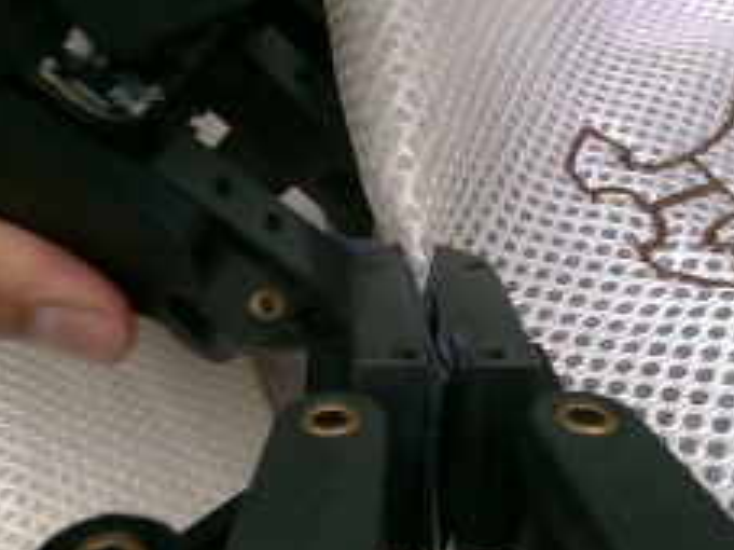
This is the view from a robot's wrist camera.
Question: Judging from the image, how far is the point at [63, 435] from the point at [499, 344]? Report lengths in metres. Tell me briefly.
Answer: ~0.131 m

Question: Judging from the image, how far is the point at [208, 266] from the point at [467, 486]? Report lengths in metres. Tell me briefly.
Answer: ~0.045 m

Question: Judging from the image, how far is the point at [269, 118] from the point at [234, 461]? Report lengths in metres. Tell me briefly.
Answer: ~0.087 m

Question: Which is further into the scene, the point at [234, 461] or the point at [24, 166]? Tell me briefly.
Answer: The point at [234, 461], I'd say.

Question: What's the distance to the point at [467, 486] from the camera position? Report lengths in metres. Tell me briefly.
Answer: Around 0.093 m.

